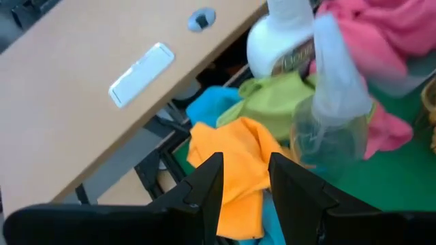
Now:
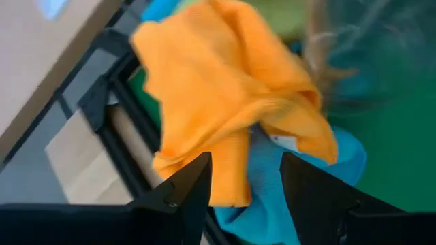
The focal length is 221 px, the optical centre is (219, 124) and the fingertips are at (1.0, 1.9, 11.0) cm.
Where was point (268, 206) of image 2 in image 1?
[274, 238]
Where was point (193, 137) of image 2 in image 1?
[230, 193]
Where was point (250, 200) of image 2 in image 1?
[263, 234]
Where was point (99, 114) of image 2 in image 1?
[151, 175]
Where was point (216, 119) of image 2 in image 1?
[245, 184]
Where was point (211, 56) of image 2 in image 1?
[245, 152]
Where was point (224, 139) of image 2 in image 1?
[250, 195]
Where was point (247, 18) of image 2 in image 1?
[261, 131]
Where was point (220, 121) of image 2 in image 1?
[248, 185]
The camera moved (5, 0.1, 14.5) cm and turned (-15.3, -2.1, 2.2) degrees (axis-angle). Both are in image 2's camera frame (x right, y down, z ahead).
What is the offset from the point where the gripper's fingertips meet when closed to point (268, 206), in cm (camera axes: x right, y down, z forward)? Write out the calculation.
Match in image 1: (274, 238)
Lens distortion: small
Without the rotation = (274, 238) rotated by (15.3, 2.1, -2.2) degrees = (280, 170)
Parallax in y = 170 - 206 = -36 px
Pixels from centre = 170 - 124 = 46 px
Depth = (focal length · move down - pixels from centre · move ahead) / parallax = (221 · 0.1 - 46 · 14.5) / (-36) = (22.1 - 667) / (-36) = -644.9 / (-36) = 17.9 cm
Right of the camera = (x - centre x) · depth / focal length = (268 - 219) · 17.9 / 221 = 4.0 cm
Down from the camera = (y - centre y) · depth / focal length = (206 - 124) · 17.9 / 221 = 6.6 cm
From the fingertips = (right, down, depth) - fingertips = (4.0, 6.6, 17.9) - (1.0, 1.9, 11.0) = (3.0, 4.7, 6.9) cm
Between the fingers? no
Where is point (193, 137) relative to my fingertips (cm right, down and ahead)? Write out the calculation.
Match in image 1: (230, 193)
Lens distortion: small
Without the rotation = (230, 193) rotated by (15.3, 2.1, -2.2) degrees = (239, 131)
Parallax in x = 239 - 193 = 46 px
Pixels from centre = 239 - 219 = 20 px
Depth = (focal length · move right - pixels from centre · move ahead) / parallax = (221 · 5 - 20 · 14.5) / 46 = (1105 - 290) / 46 = 815 / 46 = 17.7 cm
Right of the camera = (x - centre x) · depth / focal length = (193 - 219) · 17.7 / 221 = -2.1 cm
Down from the camera = (y - centre y) · depth / focal length = (137 - 124) · 17.7 / 221 = 1.0 cm
From the fingertips = (right, down, depth) - fingertips = (-2.1, 1.0, 17.7) - (1.0, 1.9, 11.0) = (-3.1, -0.9, 6.7) cm
Between the fingers? no
